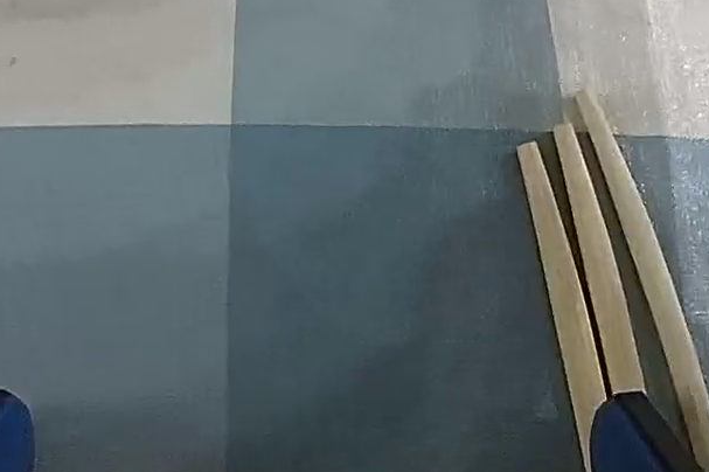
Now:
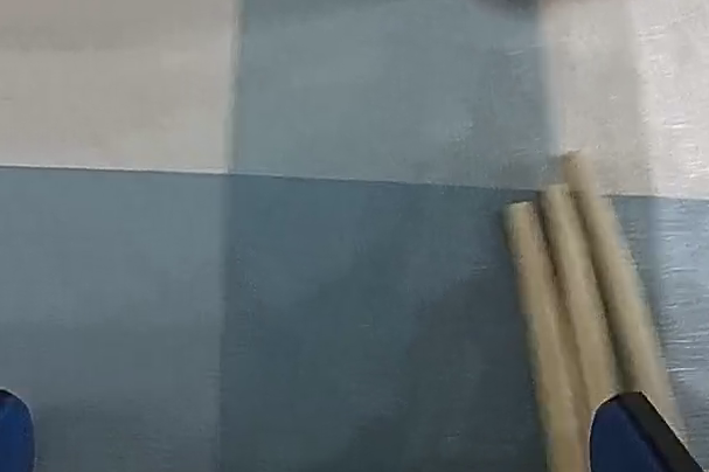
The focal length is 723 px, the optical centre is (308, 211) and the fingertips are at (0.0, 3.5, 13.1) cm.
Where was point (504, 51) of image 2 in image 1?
out of view
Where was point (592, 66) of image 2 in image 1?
[597, 7]
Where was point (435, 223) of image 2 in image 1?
[443, 167]
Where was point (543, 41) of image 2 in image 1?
out of view
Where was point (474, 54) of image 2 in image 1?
out of view
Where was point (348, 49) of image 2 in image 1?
[350, 0]
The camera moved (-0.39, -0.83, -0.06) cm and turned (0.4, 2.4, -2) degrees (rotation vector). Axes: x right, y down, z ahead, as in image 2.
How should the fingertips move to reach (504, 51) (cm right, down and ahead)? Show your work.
Match in image 1: out of view, so can't triangulate
Depth ≈ 14.1 cm
Right of the camera ≈ 4.0 cm
Down from the camera ≈ -3.2 cm
From the fingertips = (right, down, depth) − fingertips = (4.0, -3.2, 14.1) − (0.0, 3.5, 13.1) = (4.0, -6.7, 1.0) cm
Between the fingers? no
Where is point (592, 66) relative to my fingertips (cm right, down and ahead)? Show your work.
Match in image 1: (597, 7)
Lens distortion: too large to triangulate
Depth ≈ 14.2 cm
Right of the camera ≈ 6.0 cm
Down from the camera ≈ -3.1 cm
From the fingertips = (right, down, depth) − fingertips = (6.0, -3.1, 14.2) − (0.0, 3.5, 13.1) = (6.0, -6.6, 1.1) cm
Between the fingers? no
